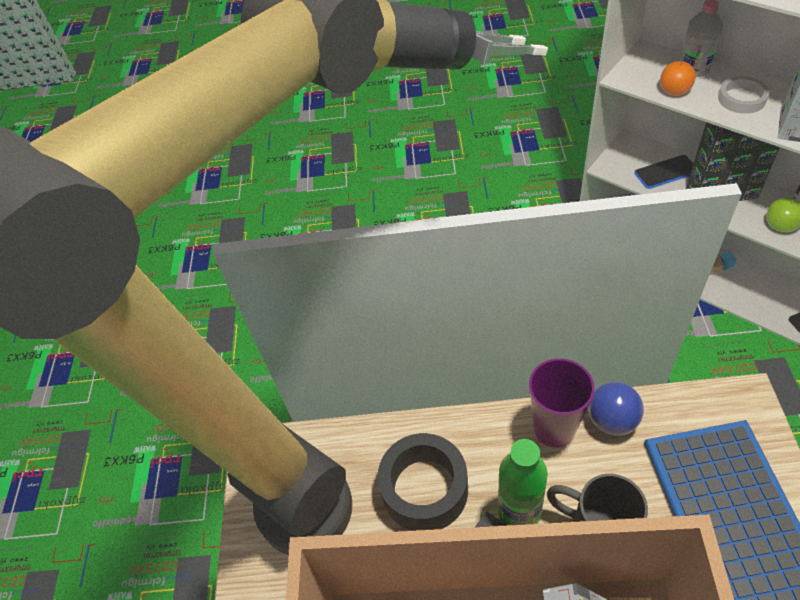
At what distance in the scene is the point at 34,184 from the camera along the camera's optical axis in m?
0.348

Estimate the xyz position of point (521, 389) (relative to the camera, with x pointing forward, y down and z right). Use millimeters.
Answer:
(1363, 173, 235)

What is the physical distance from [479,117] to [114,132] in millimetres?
2134

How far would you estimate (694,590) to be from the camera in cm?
68.4

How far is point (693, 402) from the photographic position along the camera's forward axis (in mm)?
914

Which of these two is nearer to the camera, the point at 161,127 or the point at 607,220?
the point at 161,127

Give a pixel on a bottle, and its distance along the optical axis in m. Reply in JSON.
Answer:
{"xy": [522, 484], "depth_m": 0.737}

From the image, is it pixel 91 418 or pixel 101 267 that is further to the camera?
pixel 91 418

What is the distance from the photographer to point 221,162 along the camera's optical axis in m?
2.436

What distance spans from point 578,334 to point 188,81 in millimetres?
894

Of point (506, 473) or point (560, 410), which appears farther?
point (560, 410)

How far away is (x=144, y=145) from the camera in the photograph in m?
0.434

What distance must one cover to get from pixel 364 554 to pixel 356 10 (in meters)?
0.513

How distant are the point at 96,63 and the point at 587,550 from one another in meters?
2.887

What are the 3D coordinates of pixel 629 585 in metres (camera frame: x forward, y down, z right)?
(0.786, 0.319, 0.257)

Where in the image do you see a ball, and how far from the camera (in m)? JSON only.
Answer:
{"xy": [616, 408], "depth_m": 0.852}

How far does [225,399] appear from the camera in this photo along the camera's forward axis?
57.4 cm

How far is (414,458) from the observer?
2.925 feet

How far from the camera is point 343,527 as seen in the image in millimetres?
847
